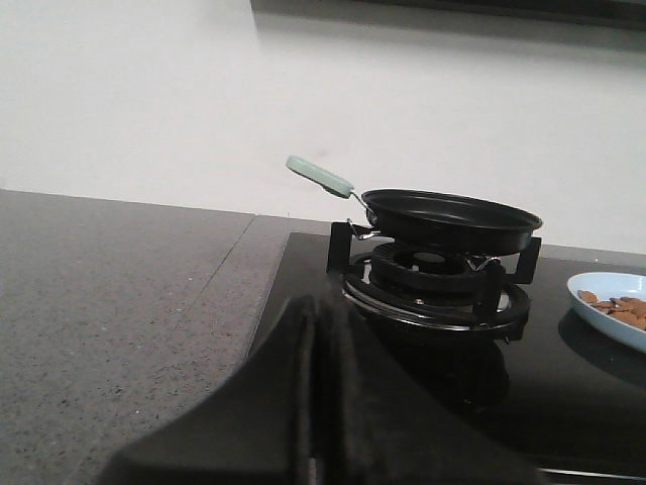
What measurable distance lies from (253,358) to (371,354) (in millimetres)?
22

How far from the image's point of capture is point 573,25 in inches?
26.88

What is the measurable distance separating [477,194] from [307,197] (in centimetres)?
25.7

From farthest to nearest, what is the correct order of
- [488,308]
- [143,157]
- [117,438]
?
[143,157], [488,308], [117,438]

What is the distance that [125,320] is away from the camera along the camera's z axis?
0.381 metres

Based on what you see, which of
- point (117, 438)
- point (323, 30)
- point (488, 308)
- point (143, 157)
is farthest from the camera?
point (143, 157)

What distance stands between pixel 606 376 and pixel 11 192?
788 mm

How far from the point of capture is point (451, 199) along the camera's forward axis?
546 millimetres

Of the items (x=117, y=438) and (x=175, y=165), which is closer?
(x=117, y=438)

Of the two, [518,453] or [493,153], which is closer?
[518,453]

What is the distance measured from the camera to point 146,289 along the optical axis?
443mm

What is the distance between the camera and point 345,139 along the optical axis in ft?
2.388

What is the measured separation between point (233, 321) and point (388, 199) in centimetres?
22.2

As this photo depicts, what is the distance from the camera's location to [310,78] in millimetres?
704

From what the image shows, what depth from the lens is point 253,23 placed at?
2.245 ft

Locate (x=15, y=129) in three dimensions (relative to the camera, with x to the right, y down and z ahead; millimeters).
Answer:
(-449, -131, 728)

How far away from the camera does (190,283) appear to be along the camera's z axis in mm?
465

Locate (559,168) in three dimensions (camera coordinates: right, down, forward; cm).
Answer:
(34.8, -7.6, 73.5)

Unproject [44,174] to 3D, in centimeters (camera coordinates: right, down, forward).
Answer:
(-41.7, -6.8, 74.7)

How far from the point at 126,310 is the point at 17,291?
0.100m

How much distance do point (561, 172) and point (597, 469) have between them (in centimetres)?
55.9

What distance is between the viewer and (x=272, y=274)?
51.0 cm

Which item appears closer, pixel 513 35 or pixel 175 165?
pixel 513 35
